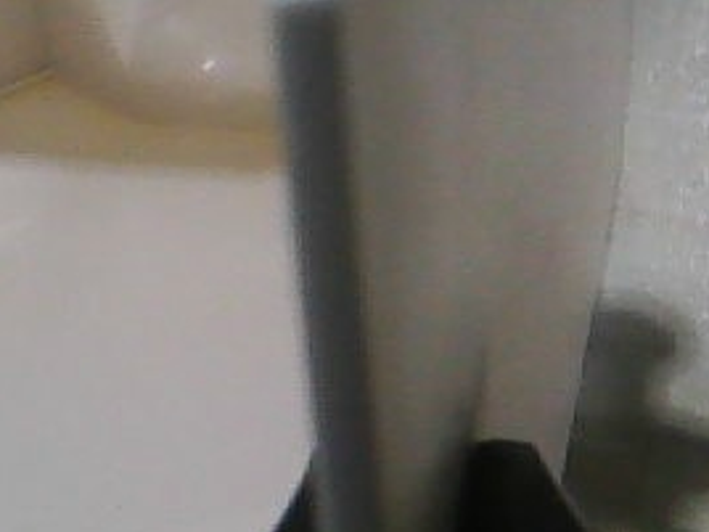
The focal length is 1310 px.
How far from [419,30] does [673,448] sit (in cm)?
58.0

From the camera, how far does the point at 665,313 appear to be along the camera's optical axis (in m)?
0.63

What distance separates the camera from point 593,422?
71.7 cm

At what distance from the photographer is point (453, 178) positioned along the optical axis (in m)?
0.10

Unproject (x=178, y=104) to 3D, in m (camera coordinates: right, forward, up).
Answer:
(-0.071, 0.532, 0.066)

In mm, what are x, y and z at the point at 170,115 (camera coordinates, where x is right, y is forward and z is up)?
(-74, 529, 61)

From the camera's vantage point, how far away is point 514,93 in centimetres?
13.2

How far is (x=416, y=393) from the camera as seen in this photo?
0.309 feet

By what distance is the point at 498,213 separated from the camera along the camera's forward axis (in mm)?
135

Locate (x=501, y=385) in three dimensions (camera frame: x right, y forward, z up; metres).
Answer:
(0.018, 0.163, -0.015)

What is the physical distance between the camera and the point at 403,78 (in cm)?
7.9

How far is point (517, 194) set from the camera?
150 mm

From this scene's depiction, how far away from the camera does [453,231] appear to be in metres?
0.11
